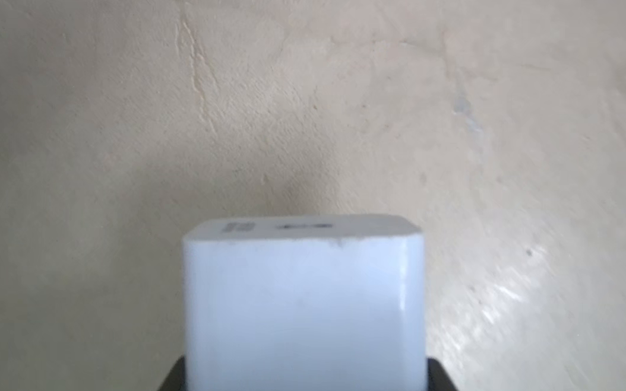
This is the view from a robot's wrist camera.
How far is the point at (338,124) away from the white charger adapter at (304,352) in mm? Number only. 80
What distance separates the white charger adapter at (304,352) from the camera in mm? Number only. 75
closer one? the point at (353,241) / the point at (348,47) point at (353,241)
